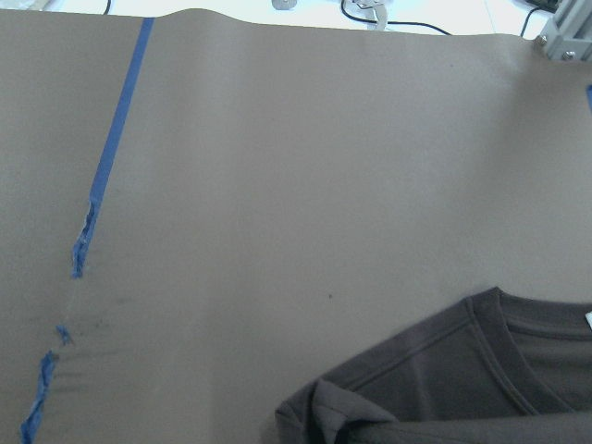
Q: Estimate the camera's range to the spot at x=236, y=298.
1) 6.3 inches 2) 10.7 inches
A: 2)
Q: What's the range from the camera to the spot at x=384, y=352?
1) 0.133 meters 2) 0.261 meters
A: 2)
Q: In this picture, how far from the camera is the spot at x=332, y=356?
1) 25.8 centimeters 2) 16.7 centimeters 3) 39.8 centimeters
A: 1)
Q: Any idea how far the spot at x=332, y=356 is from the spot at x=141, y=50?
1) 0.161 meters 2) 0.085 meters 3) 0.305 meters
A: 3)
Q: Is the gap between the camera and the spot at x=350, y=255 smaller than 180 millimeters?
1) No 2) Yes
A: 1)
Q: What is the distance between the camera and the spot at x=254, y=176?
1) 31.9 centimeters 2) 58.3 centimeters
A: 1)
